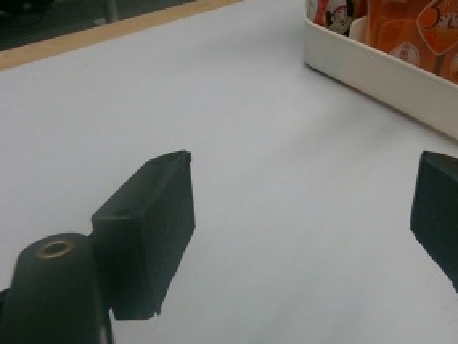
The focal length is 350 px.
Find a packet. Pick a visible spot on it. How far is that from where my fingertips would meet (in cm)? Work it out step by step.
Where the fingertips would meet: pixel (298, 174), depth ≈ 10.8 cm
Packet: pixel (343, 13), depth ≈ 33.4 cm
Forward = object depth - fingertip depth = 33.4 - 10.8 = 22.6 cm
Right of the fingertips ≈ 5.3 cm
Down from the fingertips ≈ -16.5 cm
Total distance = sqrt(forward^2 + right^2 + down^2) = sqrt(22.6^2 + 5.3^2 + (-16.5)^2) = 28.5 cm
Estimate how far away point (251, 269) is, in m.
0.208
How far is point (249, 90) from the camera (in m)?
0.337
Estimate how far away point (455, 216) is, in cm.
8.8
